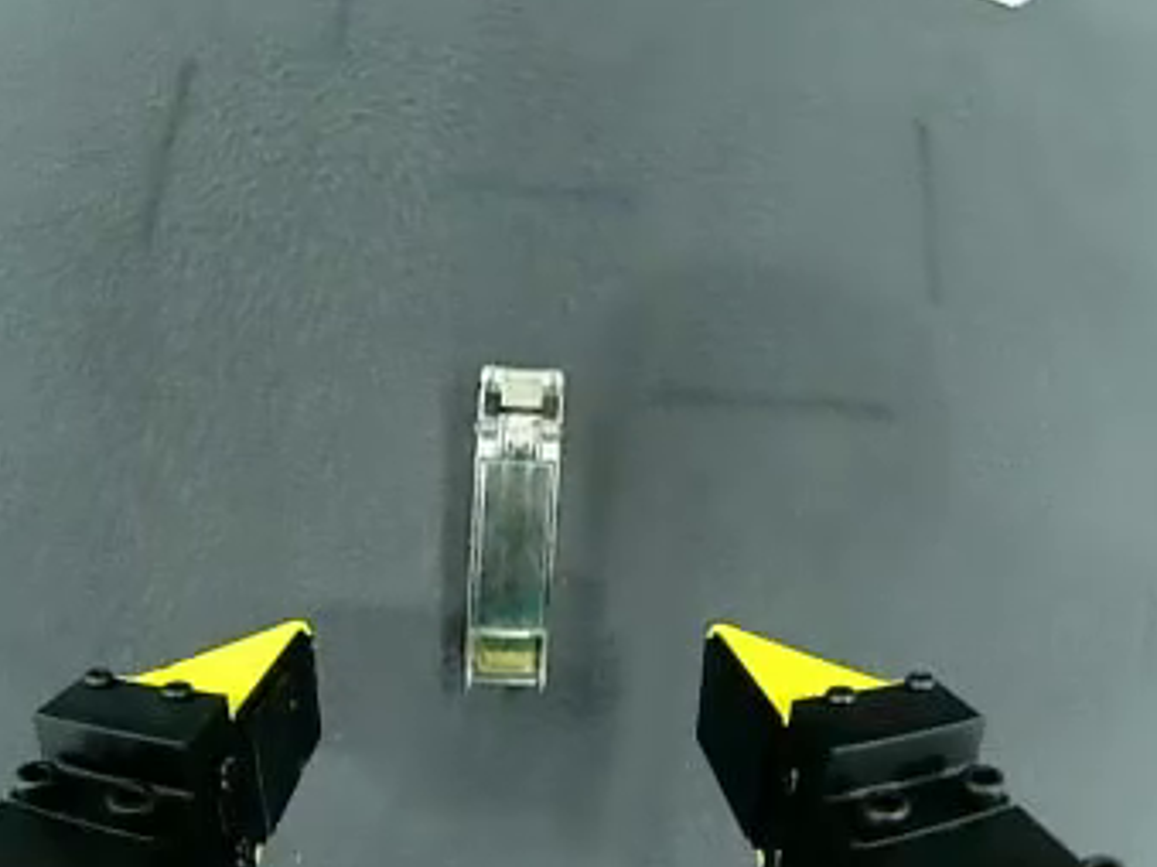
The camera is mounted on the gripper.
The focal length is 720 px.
(1) Tell me the distance from the camera to the optical module. A rough figure will do. Answer in a sentence.
Solution: The camera is separated from the optical module by 13 cm.
